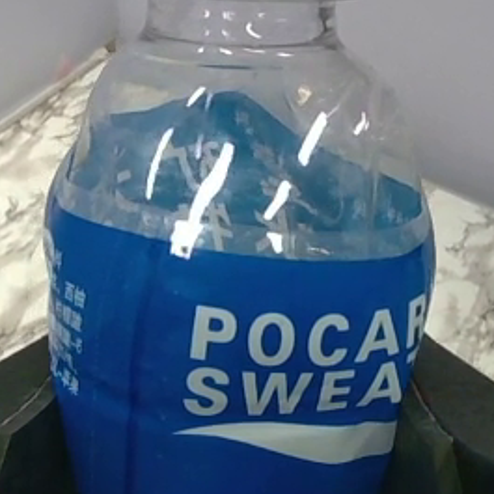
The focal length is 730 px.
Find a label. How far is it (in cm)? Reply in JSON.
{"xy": [232, 384], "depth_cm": 8.2}
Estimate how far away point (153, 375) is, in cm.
8.2
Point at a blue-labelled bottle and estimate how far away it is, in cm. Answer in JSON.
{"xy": [241, 241], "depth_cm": 8.0}
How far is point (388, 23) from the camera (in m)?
0.82
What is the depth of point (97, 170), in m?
0.09
